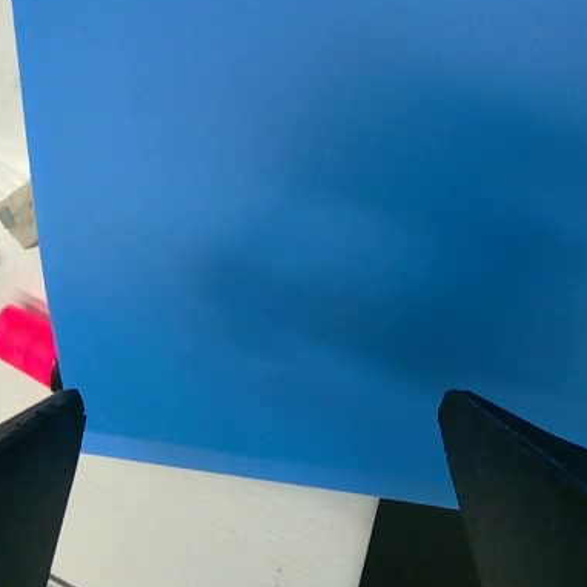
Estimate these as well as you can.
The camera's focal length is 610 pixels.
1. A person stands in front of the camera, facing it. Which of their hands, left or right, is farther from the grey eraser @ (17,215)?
left
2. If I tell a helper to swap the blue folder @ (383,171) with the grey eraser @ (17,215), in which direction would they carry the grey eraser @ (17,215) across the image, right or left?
right
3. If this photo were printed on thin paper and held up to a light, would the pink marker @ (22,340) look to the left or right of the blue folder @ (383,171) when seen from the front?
left
